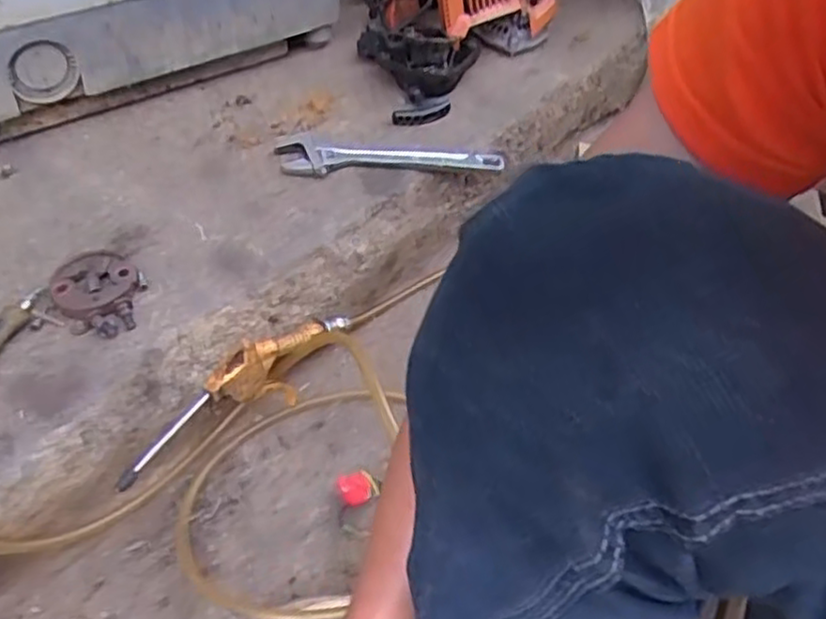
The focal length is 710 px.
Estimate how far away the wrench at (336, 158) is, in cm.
79.1
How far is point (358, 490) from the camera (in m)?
0.630
